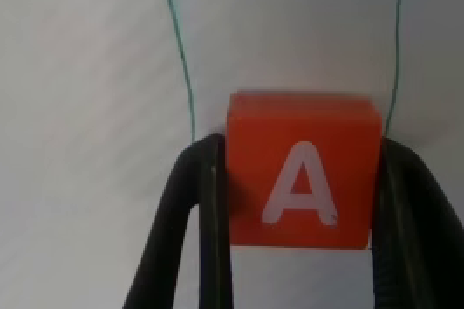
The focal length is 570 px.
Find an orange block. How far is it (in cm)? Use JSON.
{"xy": [300, 135], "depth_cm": 10.6}
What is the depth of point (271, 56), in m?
0.121
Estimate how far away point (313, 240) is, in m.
0.114
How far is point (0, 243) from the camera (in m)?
0.143
